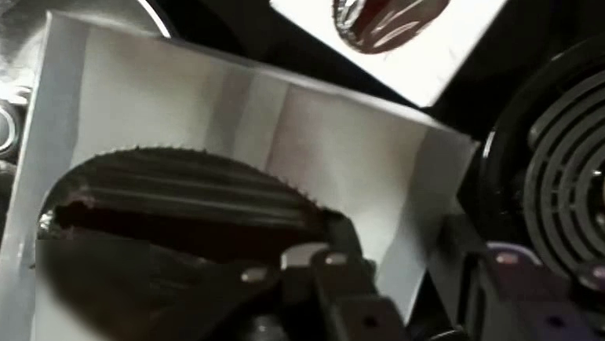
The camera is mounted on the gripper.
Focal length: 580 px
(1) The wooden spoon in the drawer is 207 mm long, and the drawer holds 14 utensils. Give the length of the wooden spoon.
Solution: 207 mm
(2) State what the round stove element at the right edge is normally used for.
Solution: heating pots and pans
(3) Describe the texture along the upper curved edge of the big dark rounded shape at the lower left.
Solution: small serrated teeth
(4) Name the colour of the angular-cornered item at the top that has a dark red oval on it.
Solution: white
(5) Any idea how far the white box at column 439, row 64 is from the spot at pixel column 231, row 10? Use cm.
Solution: 21.7 centimetres
